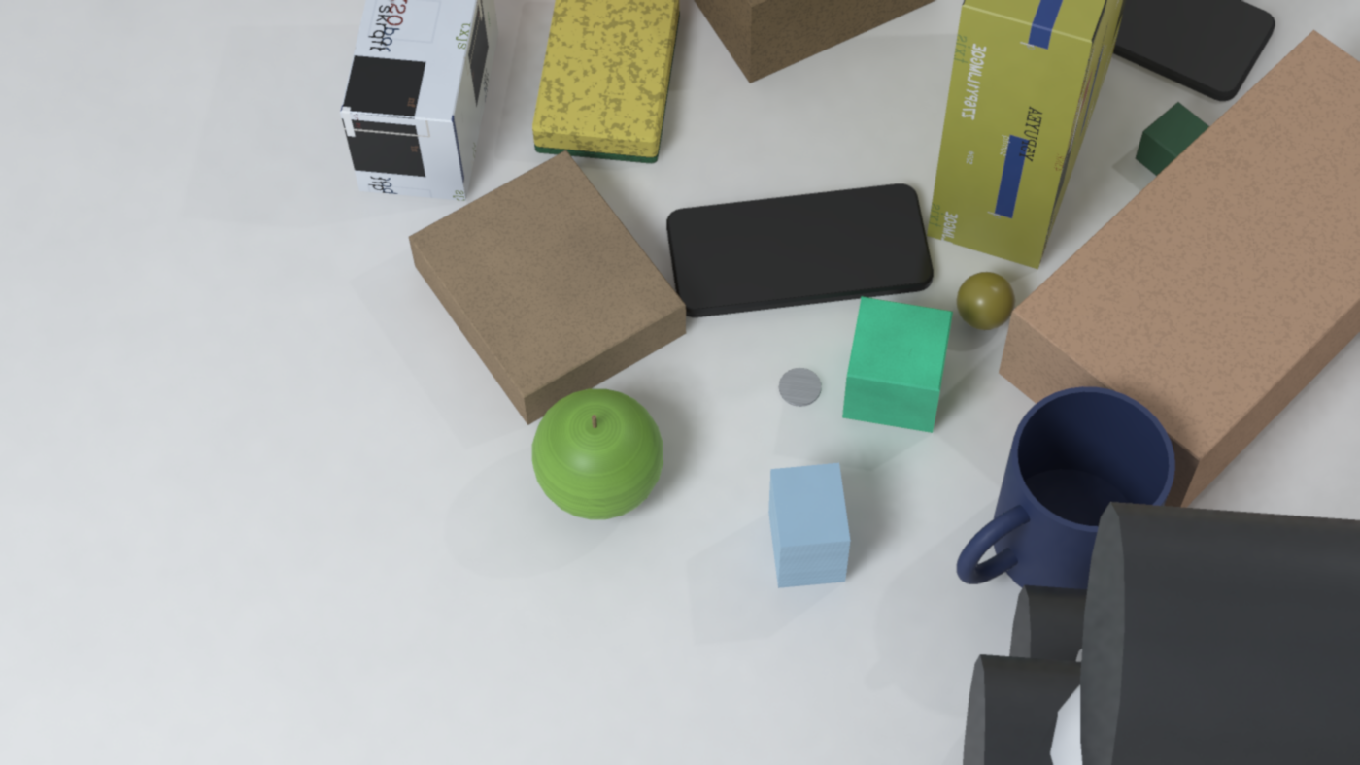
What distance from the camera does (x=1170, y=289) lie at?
1.200 m

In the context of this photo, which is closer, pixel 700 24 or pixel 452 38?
pixel 452 38

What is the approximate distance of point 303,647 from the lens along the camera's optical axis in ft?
3.887

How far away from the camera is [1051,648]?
1016 mm

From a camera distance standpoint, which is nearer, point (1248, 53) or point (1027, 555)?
point (1027, 555)

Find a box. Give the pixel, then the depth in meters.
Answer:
[1017,119], 1.175 meters

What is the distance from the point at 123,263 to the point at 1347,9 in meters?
0.730

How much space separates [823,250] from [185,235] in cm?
36.1

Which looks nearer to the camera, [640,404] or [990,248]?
[640,404]

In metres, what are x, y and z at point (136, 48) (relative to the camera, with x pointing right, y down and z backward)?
(-0.322, -0.198, -1.368)

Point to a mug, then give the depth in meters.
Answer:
(1073, 481), 1.219 meters

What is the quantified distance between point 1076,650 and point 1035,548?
5.46 inches

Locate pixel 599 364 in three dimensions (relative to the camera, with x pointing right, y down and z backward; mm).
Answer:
(-43, -10, -1237)

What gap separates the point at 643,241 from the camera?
1.299 m

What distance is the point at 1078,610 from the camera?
103.3cm

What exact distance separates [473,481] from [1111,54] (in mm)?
450

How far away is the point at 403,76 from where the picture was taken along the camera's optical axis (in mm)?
1258

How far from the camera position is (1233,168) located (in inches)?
48.62

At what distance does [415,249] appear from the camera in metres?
1.266
